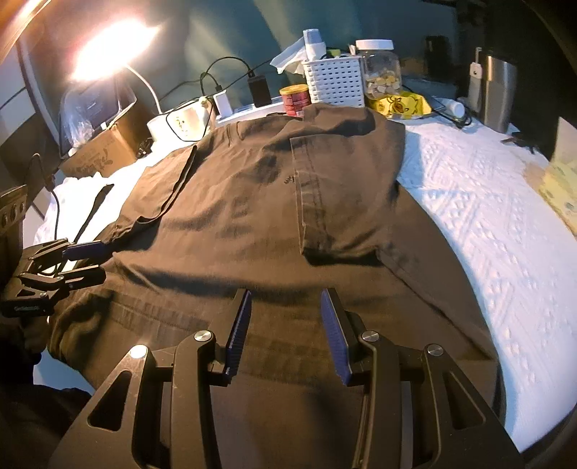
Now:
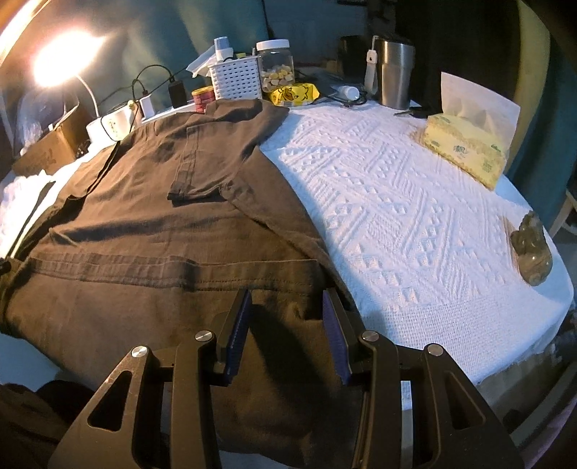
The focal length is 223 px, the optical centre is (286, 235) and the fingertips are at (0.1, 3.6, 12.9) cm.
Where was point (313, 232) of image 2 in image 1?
[482, 322]
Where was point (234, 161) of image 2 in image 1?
[379, 204]
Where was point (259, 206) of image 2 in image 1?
[432, 285]
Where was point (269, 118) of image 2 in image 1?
[396, 141]
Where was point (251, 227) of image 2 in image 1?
[424, 312]
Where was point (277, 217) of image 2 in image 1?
[455, 303]
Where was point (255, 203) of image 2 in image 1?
[427, 279]
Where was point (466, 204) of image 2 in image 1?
[572, 273]
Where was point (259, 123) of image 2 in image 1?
[387, 146]
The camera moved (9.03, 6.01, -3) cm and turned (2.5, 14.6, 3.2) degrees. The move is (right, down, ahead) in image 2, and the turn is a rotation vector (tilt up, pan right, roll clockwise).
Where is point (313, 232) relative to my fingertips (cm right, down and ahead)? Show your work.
In image 1: (482, 322)
Lens distortion: too large to triangulate
Depth by eye ≈ 15.8 cm
Right of the camera = (x - centre x) * depth / focal length = (313 - 286) * 15.8 / 223 = 1.9 cm
Down from the camera = (y - centre y) * depth / focal length = (232 - 235) * 15.8 / 223 = -0.2 cm
Offset = (right, down, depth) - fingertips = (1.9, -0.2, 15.8) - (0.1, 3.6, 12.9) = (1.8, -3.8, 2.9) cm
Would closing now pinch that exact spot? no
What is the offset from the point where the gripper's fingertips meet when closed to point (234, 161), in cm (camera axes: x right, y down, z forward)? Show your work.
In image 1: (379, 204)
Lens distortion: too large to triangulate
Depth by eye ≈ 23.5 cm
Right of the camera ≈ -5.8 cm
Down from the camera ≈ -8.3 cm
Offset = (right, down, depth) - fingertips = (-5.8, -8.3, 23.5) - (0.1, 3.6, 12.9) = (-5.9, -11.9, 10.6) cm
Would closing now pinch that exact spot? no
